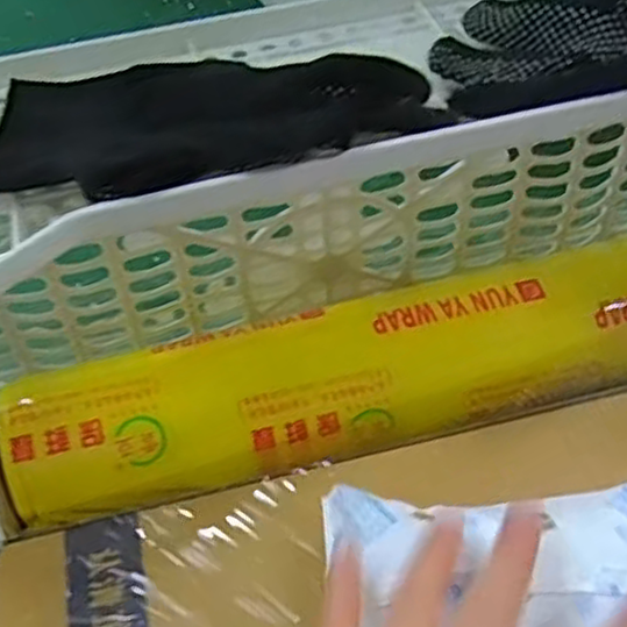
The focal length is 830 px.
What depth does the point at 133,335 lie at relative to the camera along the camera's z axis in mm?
529

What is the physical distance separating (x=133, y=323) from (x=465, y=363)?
21.0 centimetres

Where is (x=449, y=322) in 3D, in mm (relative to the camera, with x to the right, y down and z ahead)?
(78, 5, 476)

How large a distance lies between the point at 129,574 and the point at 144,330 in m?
0.184

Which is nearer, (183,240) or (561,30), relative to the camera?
(561,30)

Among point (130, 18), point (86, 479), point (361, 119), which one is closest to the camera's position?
point (361, 119)

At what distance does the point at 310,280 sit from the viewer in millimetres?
552

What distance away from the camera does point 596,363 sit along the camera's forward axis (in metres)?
0.483

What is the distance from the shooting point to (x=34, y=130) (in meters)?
0.356

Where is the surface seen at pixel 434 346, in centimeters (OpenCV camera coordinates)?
(6.9, 1.9, 47.3)

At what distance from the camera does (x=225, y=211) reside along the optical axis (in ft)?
1.599

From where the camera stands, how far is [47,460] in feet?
1.448

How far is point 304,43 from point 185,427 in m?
0.216

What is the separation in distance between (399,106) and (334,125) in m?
0.038

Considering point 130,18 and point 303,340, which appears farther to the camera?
point 130,18

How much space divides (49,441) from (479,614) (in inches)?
9.98

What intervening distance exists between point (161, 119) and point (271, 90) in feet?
0.169

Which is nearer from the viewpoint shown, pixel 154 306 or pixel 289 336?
pixel 289 336

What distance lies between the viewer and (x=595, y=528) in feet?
1.106

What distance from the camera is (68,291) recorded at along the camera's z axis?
0.496 meters

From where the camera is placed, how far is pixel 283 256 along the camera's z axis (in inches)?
20.74

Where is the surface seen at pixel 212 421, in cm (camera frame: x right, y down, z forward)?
(-5.6, 5.9, 45.4)

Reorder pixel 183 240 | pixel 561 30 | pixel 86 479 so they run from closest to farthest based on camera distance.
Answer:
pixel 561 30
pixel 86 479
pixel 183 240
